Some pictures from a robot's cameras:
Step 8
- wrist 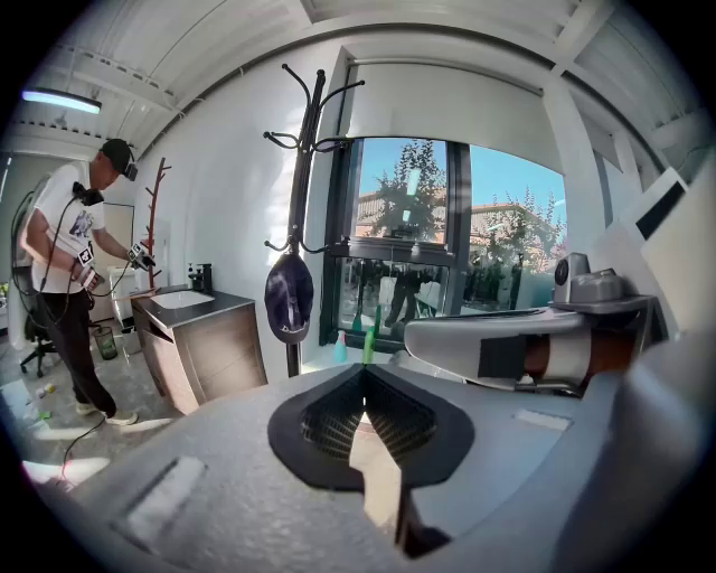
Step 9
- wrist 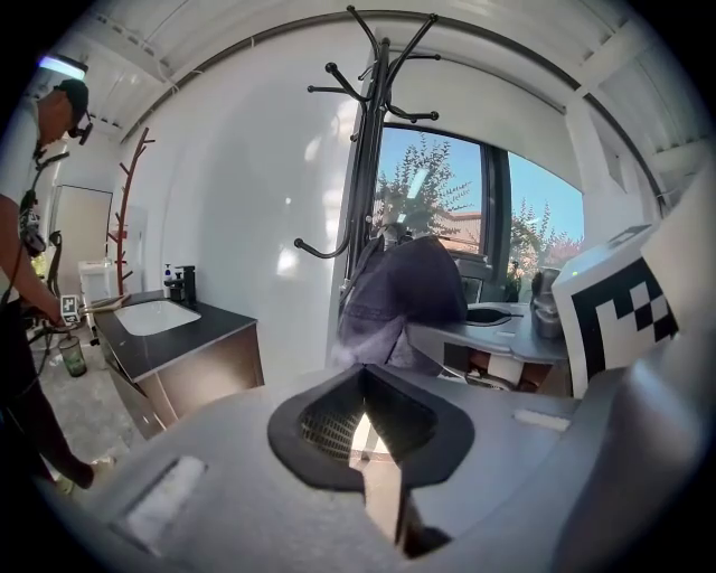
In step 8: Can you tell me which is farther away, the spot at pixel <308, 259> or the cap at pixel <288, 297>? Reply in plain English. The more distant is the spot at pixel <308, 259>.
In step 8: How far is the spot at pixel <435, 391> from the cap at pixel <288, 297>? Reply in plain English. Straight line: 36.1 cm.
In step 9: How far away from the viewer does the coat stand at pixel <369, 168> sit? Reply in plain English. Around 27.3 cm.
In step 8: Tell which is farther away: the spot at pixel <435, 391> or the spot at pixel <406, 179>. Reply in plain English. The spot at pixel <406, 179>, it's more distant.
